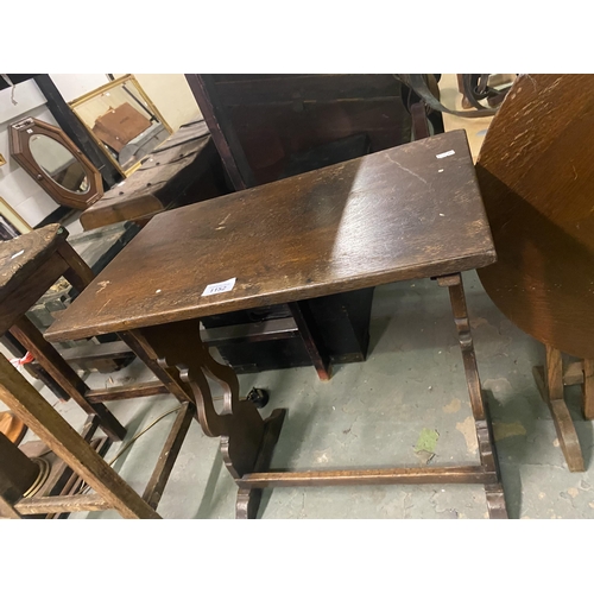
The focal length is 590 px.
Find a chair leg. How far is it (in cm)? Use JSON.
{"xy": [64, 376], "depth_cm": 128.9}
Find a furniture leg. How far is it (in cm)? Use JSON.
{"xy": [475, 396], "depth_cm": 94.7}
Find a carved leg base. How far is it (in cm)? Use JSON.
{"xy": [260, 466], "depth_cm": 117.1}
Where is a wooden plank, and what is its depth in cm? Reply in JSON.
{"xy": [296, 239], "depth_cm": 90.5}
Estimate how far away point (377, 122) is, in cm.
141.9
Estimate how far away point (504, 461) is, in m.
1.03
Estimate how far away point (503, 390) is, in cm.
112.6
